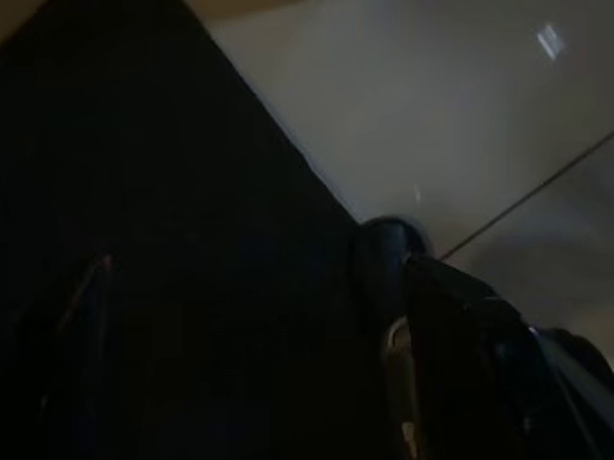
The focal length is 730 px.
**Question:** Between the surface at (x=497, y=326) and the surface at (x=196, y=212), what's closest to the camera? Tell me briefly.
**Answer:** That would be the surface at (x=497, y=326).

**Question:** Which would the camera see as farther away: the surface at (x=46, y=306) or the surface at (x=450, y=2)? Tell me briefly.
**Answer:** The surface at (x=450, y=2) is further.

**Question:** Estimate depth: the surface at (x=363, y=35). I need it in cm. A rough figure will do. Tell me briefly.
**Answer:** The camera is 62 cm from the surface at (x=363, y=35).

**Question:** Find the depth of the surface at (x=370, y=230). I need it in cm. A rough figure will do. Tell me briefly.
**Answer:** 64 cm.

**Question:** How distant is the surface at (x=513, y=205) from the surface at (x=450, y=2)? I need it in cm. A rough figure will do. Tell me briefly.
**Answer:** The distance is about 18 cm.

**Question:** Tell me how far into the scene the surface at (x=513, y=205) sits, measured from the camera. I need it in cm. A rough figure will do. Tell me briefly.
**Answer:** It's roughly 65 cm from the lens.

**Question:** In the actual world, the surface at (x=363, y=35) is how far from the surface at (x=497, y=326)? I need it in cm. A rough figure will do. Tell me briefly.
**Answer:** roughly 56 cm

